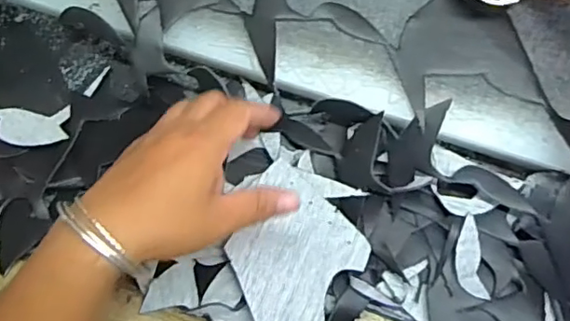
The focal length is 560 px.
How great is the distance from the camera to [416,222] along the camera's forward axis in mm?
455

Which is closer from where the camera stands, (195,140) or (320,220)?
(195,140)

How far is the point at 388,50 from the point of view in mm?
444

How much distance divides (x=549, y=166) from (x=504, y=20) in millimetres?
112

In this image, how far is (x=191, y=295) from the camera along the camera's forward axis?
1.396ft

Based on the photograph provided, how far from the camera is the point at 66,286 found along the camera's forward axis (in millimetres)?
306

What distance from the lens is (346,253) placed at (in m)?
0.435

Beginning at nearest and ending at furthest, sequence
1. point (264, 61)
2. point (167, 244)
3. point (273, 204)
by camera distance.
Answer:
point (167, 244)
point (273, 204)
point (264, 61)

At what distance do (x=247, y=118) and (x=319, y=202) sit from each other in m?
0.110

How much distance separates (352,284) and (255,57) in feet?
0.611

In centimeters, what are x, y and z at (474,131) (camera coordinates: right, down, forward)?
(13.9, -2.3, 44.3)

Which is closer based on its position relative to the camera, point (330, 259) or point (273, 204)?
point (273, 204)

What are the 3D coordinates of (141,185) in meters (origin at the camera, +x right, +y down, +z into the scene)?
(-0.084, 0.014, 0.318)

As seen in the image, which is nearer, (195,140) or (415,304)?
(195,140)

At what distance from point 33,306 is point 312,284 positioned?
8.08 inches

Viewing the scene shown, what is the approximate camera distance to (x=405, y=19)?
44.6 centimetres

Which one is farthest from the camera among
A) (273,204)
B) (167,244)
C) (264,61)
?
(264,61)

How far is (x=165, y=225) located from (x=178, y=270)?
0.119m

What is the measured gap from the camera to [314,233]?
43.8cm

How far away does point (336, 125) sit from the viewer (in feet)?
1.537

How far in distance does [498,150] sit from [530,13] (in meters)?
0.106

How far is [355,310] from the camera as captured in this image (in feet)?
1.433

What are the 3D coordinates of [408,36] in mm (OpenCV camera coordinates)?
(93, -95, 445)
